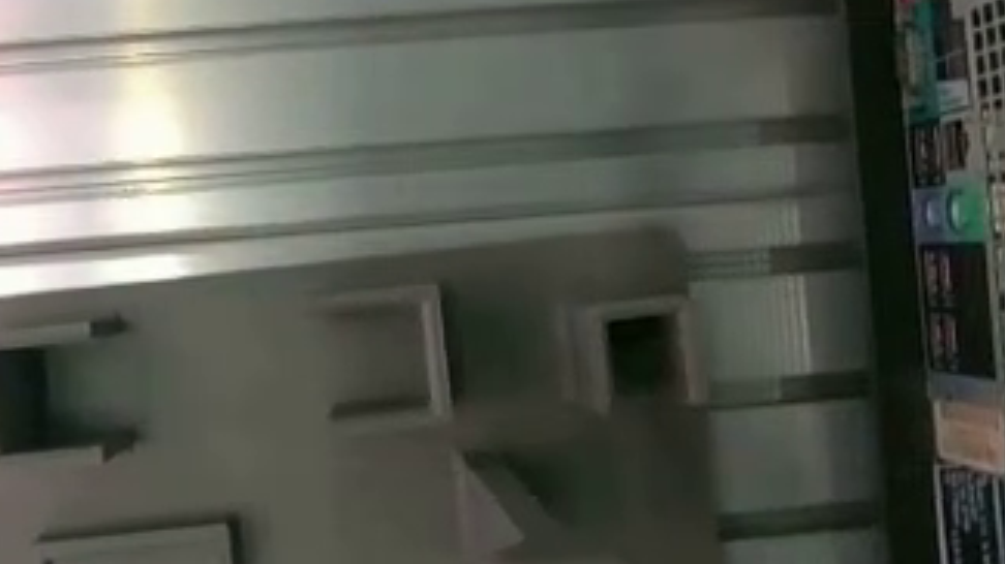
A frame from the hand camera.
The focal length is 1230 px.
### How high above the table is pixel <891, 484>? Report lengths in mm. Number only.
16

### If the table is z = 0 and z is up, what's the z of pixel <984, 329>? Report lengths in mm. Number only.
50

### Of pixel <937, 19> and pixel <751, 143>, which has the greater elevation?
pixel <937, 19>

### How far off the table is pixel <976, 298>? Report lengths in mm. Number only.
48

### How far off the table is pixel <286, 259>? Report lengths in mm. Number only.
0

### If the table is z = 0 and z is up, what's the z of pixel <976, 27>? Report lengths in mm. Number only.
61

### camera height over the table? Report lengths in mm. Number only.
372

